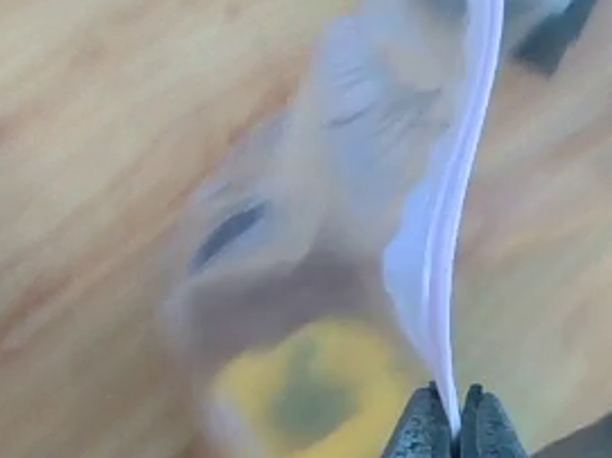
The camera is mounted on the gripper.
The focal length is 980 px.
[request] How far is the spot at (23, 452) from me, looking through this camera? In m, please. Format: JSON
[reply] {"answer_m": 0.427}
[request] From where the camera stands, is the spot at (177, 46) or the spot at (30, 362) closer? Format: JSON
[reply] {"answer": "spot at (30, 362)"}
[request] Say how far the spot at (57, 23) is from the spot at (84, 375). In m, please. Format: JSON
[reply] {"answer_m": 0.186}
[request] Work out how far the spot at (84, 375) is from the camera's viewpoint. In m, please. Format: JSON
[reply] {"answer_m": 0.446}
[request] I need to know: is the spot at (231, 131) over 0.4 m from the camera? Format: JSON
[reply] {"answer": true}
